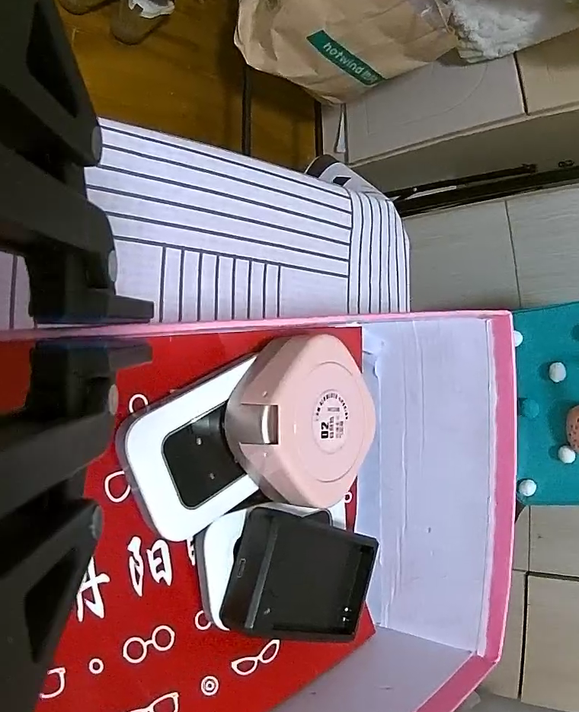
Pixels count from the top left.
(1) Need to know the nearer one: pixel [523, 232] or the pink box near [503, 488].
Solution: That's the pink box near [503, 488].
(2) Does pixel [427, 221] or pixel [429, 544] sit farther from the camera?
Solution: It would be pixel [427, 221].
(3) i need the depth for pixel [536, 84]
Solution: It's roughly 93.0 centimetres from the lens.
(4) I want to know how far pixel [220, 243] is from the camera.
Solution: About 27.6 centimetres.
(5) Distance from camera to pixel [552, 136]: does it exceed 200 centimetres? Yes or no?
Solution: No.
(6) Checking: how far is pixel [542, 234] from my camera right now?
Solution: Close to 87.7 centimetres.
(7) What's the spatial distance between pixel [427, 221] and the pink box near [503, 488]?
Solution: 82.9 centimetres
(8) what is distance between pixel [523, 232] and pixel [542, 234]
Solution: approx 3.7 centimetres
